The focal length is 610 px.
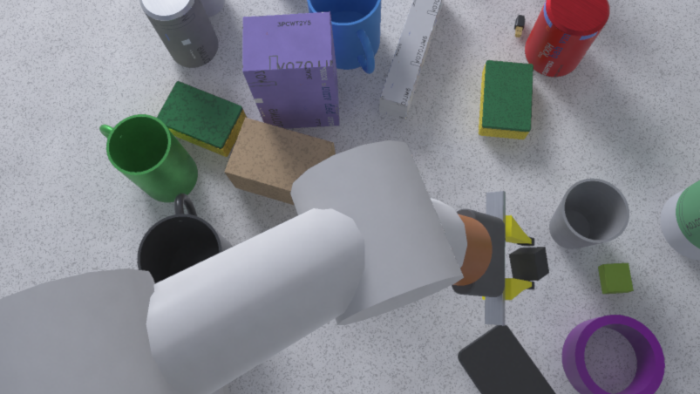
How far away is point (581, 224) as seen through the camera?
749 mm

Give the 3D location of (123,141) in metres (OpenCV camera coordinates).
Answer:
(-0.261, -0.064, 0.712)

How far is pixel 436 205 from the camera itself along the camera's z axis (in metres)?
0.480

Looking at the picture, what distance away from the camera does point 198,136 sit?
0.762 meters

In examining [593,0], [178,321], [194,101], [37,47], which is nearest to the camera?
[178,321]

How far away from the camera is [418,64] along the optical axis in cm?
77.2

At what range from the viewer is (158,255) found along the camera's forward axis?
0.706m

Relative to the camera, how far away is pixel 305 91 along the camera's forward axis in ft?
2.295

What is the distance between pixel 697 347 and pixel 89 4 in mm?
897

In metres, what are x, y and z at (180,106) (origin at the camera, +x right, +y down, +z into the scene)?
(-0.213, -0.113, 0.774)

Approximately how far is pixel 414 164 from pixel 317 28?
0.891ft

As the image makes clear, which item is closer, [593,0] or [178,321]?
[178,321]

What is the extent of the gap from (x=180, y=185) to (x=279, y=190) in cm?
12.5

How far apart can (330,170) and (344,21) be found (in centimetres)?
46.4

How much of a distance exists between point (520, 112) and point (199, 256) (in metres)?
0.435

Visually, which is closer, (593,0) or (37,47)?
(593,0)

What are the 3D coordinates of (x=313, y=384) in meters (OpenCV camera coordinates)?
(-0.042, 0.217, 0.710)

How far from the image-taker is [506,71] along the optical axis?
77.8 centimetres

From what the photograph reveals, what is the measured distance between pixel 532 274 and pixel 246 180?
0.338m

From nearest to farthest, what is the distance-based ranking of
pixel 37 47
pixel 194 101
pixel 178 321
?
pixel 178 321 → pixel 194 101 → pixel 37 47

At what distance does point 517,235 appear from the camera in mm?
609

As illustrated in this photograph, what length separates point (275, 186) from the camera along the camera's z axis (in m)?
0.712
